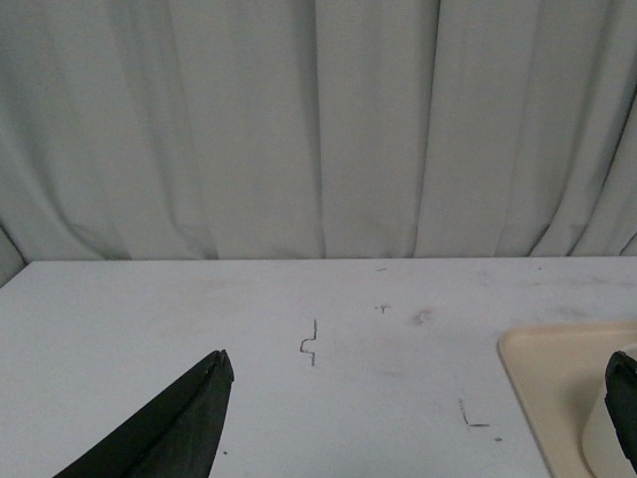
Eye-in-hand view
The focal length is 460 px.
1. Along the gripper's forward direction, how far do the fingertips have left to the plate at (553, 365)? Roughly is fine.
About 10 inches
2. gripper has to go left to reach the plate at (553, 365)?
Nope
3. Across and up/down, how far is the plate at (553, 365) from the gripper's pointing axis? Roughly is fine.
Right: 7 inches and down: 10 inches
